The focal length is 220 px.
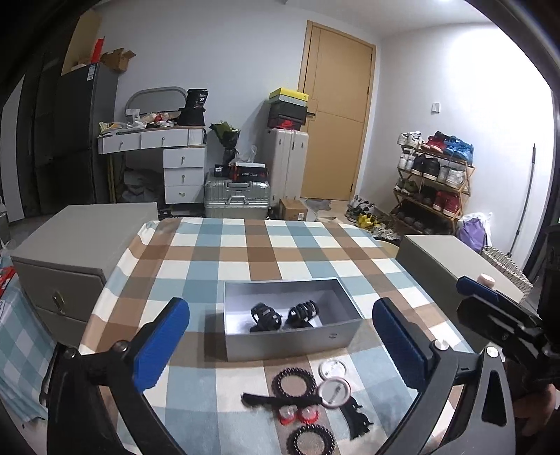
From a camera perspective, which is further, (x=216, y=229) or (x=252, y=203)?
(x=252, y=203)

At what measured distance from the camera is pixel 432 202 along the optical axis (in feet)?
4.341

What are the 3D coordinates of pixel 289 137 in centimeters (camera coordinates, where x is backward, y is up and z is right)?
(-157.4, 81.0, 6.9)

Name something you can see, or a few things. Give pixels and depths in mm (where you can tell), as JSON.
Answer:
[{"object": "door", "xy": [336, 126], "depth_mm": 2115}, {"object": "black hair tie", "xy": [277, 399]}, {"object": "white dresser", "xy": [165, 154], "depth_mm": 1403}, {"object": "shoe rack", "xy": [434, 182], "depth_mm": 1250}, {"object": "grey open box", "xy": [329, 338], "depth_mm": 265}]

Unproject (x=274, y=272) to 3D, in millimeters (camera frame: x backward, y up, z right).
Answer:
(-446, -68, -12)

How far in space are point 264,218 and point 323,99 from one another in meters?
1.494

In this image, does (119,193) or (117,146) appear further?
(119,193)

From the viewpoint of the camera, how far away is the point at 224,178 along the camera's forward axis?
1.498m

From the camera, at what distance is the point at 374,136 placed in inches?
86.12

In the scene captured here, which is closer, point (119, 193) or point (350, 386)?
point (350, 386)

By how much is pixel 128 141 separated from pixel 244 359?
5.801 feet

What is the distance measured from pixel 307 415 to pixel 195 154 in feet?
5.618

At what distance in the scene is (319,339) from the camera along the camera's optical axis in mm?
260

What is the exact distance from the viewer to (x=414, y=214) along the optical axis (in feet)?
5.148

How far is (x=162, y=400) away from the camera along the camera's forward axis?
174mm

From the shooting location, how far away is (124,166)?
158.6 centimetres

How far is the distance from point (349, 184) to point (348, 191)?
0.274ft

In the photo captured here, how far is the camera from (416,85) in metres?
1.402
